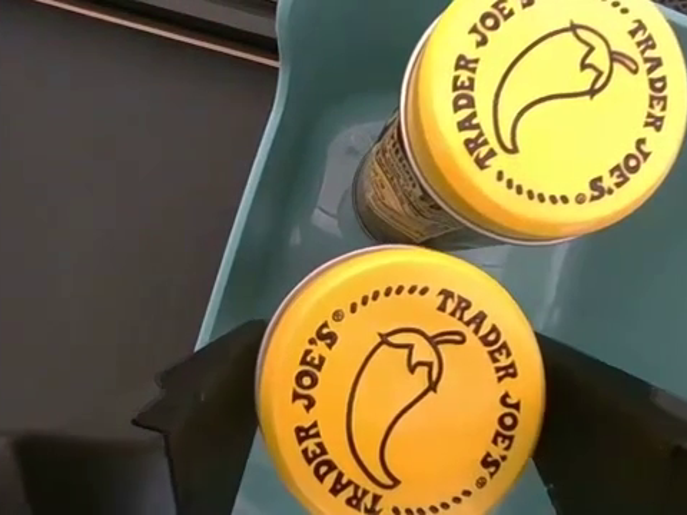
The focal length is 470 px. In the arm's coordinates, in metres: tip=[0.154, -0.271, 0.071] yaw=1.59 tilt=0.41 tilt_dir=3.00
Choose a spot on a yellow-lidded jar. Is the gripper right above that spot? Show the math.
Yellow-lidded jar: at (401, 384)
Where the gripper would land: (391, 337)
Gap right in the image ≈ -0.004 m
Gap up in the image ≈ -0.002 m
Image right, in the arm's axes = (cos(yaw), sin(yaw)) = (cos(1.59), sin(1.59)) = (-0.019, 1.000)
Image up, in the arm's axes = (-sin(yaw), cos(yaw)) = (-1.000, -0.019)
Move = gap right × image right + gap up × image up = -0.004 × (-0.019, 1.000) + (-0.002) × (-1.000, -0.019) = (0.002, -0.004) m
New position = tip + move = (0.154, -0.271) + (0.002, -0.004) = (0.156, -0.275) m
Length of the move = √(0.002² + (-0.004)²) = 0.004 m
Lined up (within 0.02 m)? 0.004 < 0.02, so yes
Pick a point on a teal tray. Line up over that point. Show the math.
Teal tray: at (631, 306)
Where the gripper would land: (391, 337)
Gap right in the image ≈ 0.097 m
Gap up in the image ≈ 0.003 m
Image right, in the arm's axes = (cos(yaw), sin(yaw)) = (cos(1.59), sin(1.59)) = (-0.019, 1.000)
Image up, in the arm's axes = (-sin(yaw), cos(yaw)) = (-1.000, -0.019)
Move = gap right × image right + gap up × image up = 0.097 × (-0.019, 1.000) + 0.003 × (-1.000, -0.019) = (-0.005, 0.097) m
New position = tip + move = (0.154, -0.271) + (-0.005, 0.097) = (0.149, -0.174) m
Length of the move = √((-0.005)² + 0.097²) = 0.097 m
Lined up before moving (within 0.02 m)? 0.097 ≥ 0.02, so no
